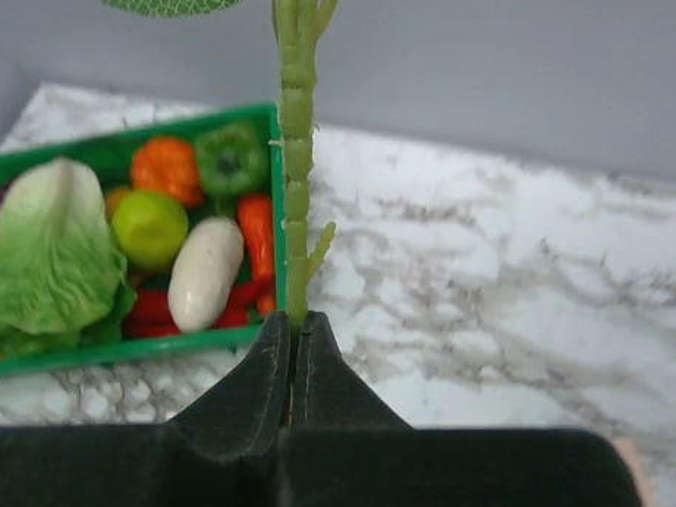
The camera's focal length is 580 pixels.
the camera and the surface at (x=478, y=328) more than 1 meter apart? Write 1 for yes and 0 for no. 0
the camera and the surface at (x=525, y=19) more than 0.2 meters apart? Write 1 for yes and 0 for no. 1
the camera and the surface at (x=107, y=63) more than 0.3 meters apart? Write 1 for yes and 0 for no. 1
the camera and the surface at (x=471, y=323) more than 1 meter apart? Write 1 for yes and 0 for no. 0
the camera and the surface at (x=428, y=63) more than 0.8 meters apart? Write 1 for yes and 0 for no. 0
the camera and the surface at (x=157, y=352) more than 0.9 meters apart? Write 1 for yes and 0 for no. 0
